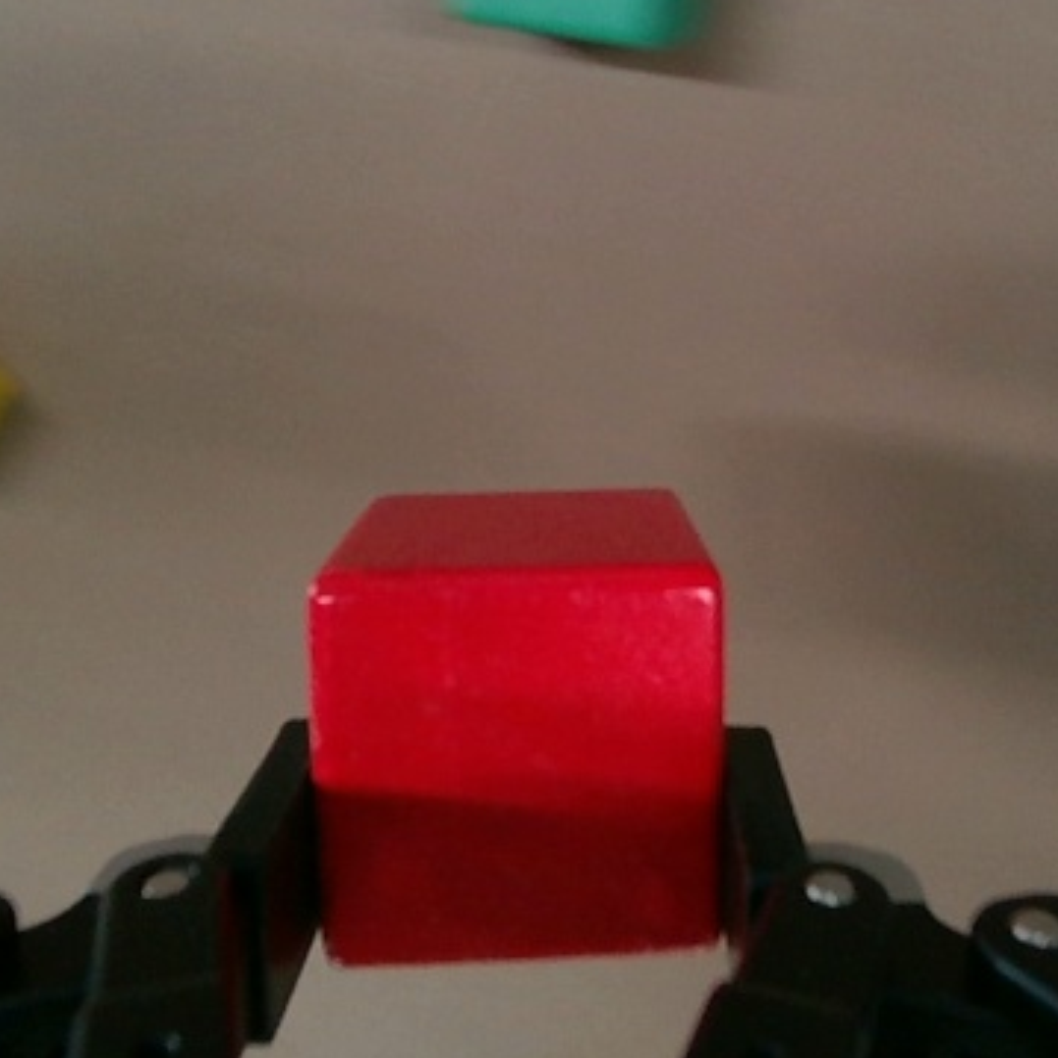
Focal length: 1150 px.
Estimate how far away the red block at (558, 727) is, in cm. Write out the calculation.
Real size ≈ 5.1 cm
Edge pixels: (307, 727), (723, 727)
Size in pixels = 723 - 307 = 416 px
Depth = focal length × real size / size in pixels = 1150 × 5.1 / 416 = 14.1 cm
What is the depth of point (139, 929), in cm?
10.8
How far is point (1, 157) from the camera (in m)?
0.374
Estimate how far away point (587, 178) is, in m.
0.325
